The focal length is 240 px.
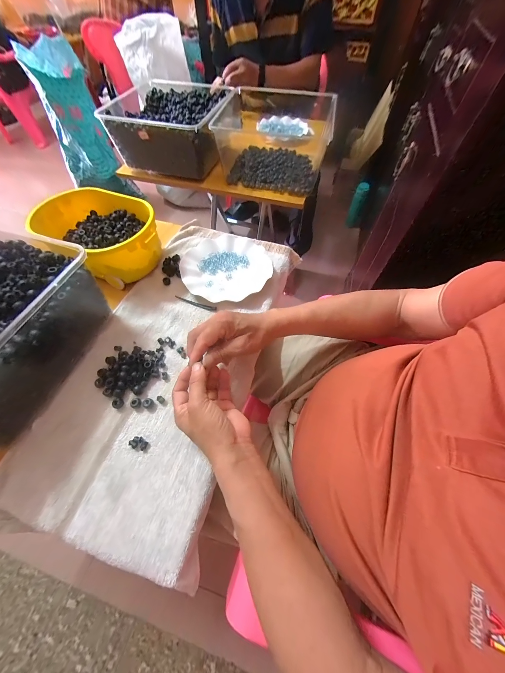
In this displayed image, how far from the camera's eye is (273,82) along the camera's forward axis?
1.03 m

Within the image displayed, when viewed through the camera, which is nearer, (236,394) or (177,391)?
(177,391)

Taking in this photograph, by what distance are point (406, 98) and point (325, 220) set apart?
22.19 inches

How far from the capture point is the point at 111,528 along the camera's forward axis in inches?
11.39

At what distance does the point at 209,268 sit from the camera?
0.51 meters

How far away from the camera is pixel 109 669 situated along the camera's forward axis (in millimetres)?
575

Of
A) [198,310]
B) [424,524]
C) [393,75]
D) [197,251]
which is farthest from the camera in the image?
[393,75]

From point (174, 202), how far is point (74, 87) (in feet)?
1.94

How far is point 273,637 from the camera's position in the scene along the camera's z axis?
206 millimetres

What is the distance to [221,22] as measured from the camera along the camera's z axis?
94.9 cm

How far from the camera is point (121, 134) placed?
636 millimetres

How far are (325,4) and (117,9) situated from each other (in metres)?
1.16

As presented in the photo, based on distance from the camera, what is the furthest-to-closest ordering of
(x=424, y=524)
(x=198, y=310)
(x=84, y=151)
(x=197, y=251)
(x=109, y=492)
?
(x=84, y=151) → (x=197, y=251) → (x=198, y=310) → (x=109, y=492) → (x=424, y=524)

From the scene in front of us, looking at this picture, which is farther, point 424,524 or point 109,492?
point 109,492

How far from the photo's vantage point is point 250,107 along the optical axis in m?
0.98

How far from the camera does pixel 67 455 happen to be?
0.35 m

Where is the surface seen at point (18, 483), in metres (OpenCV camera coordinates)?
(-0.309, 0.194, 0.312)

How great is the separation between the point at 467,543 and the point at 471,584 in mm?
21

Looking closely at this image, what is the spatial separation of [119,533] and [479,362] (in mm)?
430

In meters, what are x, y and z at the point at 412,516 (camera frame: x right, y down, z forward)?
(0.131, 0.147, 0.193)

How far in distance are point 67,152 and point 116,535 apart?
1.67m

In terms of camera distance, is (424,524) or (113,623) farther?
(113,623)

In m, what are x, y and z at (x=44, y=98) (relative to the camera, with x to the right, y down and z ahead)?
(-0.874, -0.999, 0.988)
